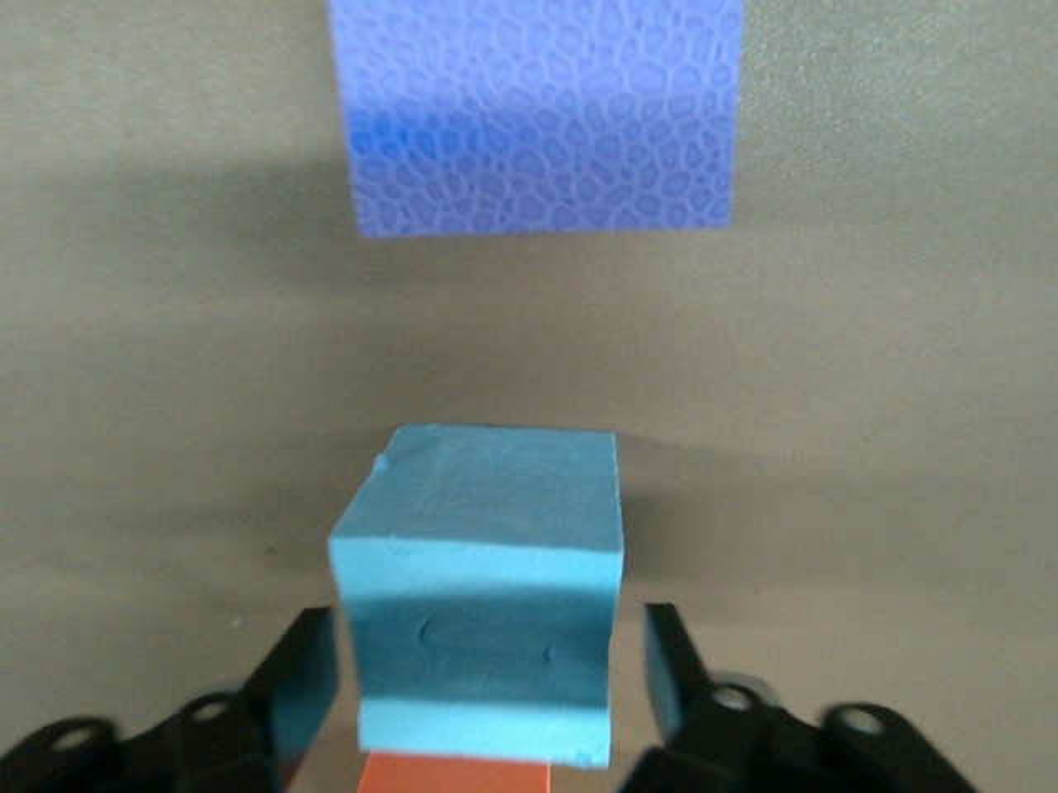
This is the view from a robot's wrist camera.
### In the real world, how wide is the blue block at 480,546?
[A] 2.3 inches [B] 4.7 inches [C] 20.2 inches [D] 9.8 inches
[A]

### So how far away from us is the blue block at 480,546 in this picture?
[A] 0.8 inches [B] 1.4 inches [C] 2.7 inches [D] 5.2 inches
[D]

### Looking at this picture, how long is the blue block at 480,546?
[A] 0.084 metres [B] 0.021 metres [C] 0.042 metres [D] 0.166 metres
[A]

